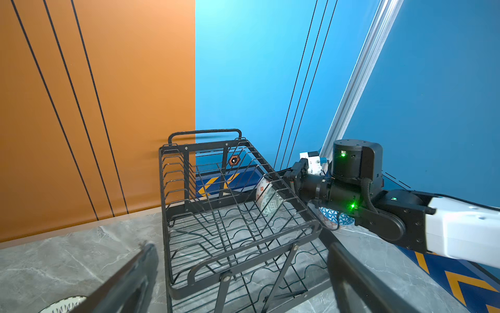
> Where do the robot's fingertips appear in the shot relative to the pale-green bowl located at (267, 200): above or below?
below
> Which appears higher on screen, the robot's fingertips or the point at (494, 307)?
the robot's fingertips
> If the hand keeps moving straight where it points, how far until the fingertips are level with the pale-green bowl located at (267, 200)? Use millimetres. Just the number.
276
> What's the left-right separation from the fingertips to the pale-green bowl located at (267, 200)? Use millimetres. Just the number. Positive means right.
63
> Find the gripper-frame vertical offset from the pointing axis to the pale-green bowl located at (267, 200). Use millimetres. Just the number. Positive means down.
203
